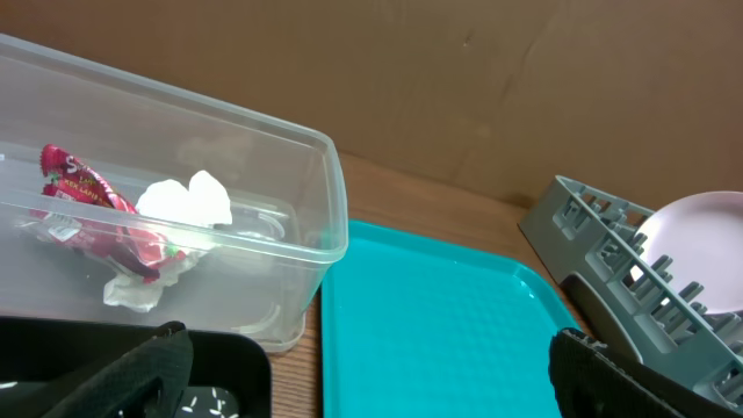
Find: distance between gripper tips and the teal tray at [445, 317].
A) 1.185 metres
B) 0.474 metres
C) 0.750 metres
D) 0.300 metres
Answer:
D
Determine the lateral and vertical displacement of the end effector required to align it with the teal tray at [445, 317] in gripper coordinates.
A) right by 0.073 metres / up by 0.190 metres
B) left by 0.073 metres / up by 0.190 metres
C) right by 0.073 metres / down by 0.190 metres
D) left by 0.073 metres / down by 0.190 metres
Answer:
C
